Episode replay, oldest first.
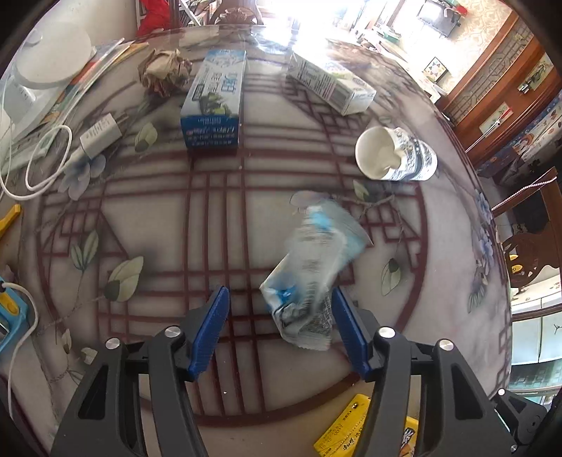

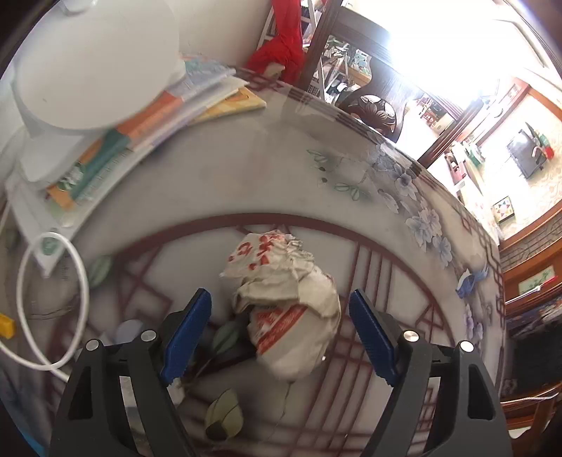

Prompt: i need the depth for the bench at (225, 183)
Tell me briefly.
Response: Estimated at 6.9 inches.

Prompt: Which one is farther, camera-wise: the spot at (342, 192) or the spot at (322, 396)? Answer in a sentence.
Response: The spot at (342, 192) is deeper.

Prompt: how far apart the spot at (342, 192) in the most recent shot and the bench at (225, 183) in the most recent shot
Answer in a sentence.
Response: It's about 4.7 inches.

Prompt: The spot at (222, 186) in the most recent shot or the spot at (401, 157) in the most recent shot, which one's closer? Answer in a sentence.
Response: It looks like the spot at (222, 186) in the most recent shot is nearer.

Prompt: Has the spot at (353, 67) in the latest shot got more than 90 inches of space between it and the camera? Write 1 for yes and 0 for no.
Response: 0

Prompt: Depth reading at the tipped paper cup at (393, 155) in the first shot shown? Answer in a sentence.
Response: The camera is 6.3 inches from the tipped paper cup at (393, 155) in the first shot shown.

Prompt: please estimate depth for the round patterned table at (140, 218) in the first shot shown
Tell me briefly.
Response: Estimated at 5.5 inches.

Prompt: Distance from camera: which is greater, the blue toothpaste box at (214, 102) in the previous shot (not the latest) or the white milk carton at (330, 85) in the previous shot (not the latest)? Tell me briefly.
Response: Farther: the white milk carton

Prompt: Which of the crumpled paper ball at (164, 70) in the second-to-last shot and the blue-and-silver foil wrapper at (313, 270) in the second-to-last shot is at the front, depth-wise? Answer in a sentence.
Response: The nearer one is the blue-and-silver foil wrapper.

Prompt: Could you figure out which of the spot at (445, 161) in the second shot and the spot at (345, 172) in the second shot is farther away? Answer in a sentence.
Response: The more distant is the spot at (445, 161) in the second shot.

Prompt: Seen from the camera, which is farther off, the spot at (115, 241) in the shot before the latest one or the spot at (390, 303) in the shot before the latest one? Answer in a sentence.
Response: The spot at (390, 303) in the shot before the latest one is the farther one.

